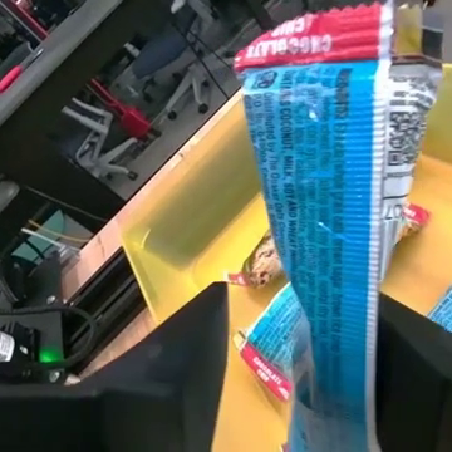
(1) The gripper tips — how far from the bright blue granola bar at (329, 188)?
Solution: 52 mm
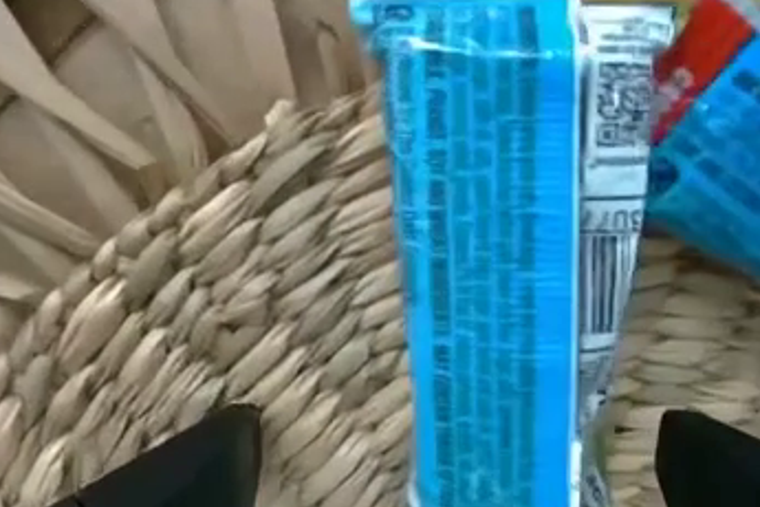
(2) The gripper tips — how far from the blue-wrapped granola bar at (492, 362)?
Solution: 15 mm
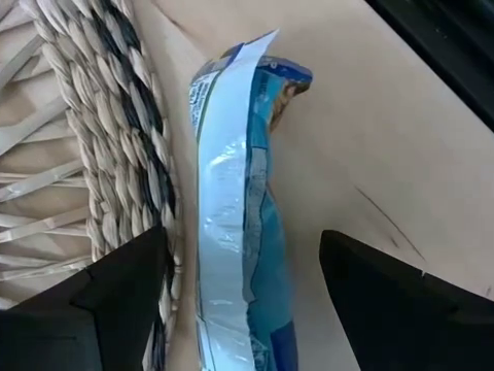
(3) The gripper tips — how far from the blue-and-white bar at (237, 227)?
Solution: 24 mm
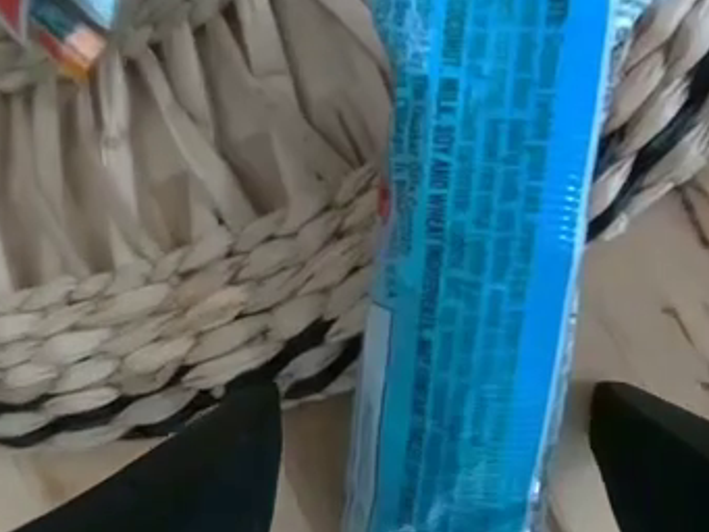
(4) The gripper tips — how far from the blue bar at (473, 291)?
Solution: 31 mm
